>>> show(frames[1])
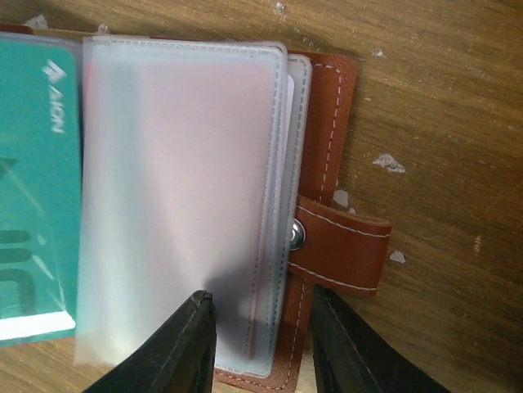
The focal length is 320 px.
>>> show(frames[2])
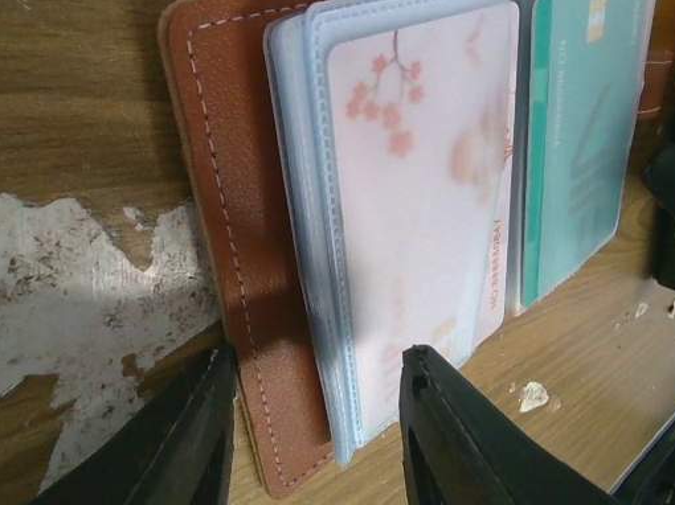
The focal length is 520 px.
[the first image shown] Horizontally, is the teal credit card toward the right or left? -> Left
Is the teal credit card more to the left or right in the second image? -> Right
